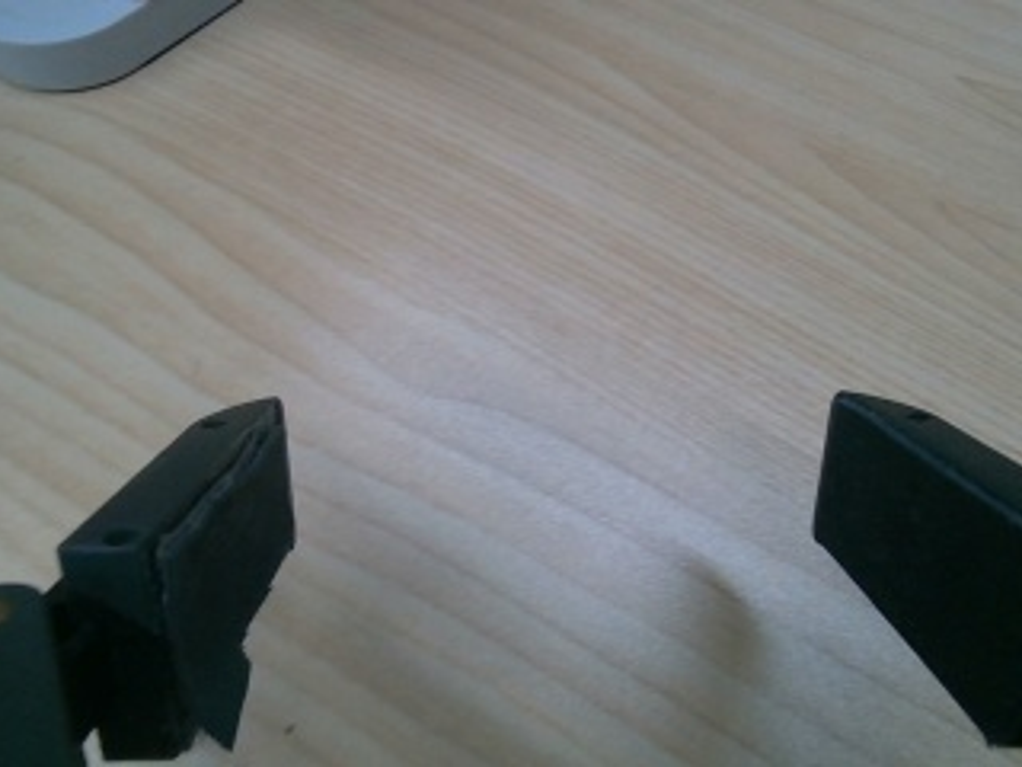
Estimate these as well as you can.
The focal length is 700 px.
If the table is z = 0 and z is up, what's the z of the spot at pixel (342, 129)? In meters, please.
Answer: about 0.00 m
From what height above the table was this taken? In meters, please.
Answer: about 0.11 m
